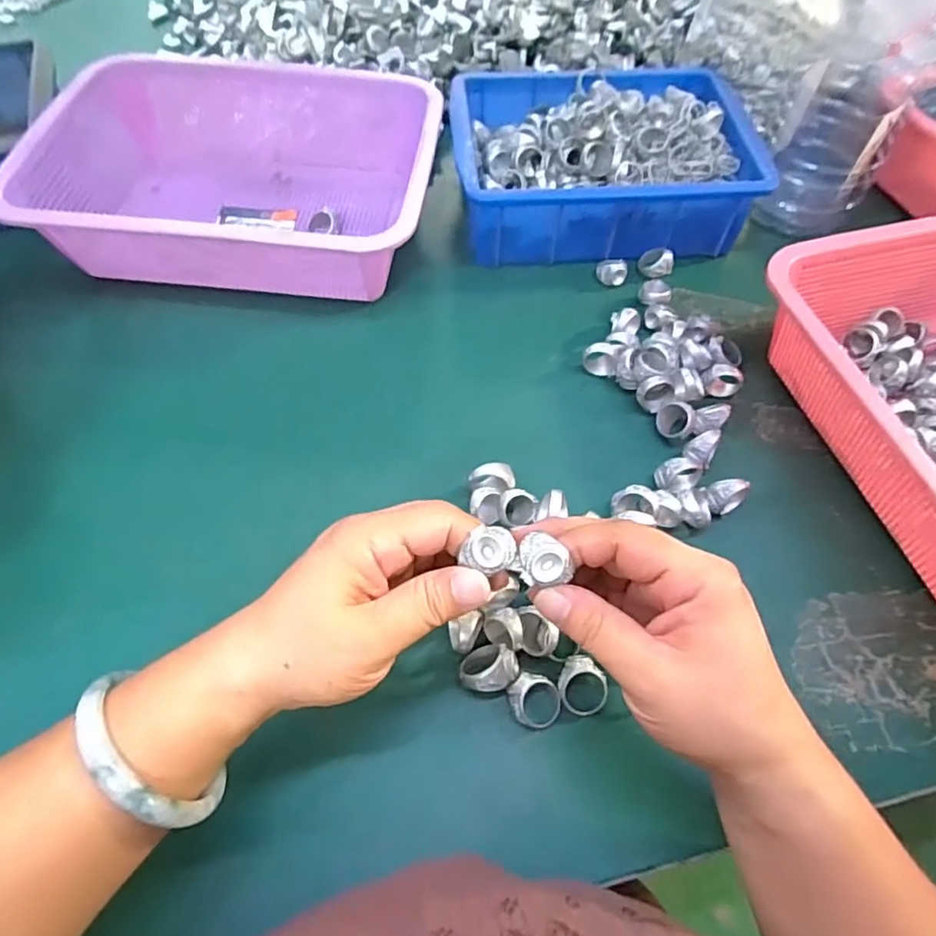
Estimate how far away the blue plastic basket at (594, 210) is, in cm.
51.6
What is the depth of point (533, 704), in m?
0.308
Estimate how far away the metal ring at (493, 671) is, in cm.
32.1
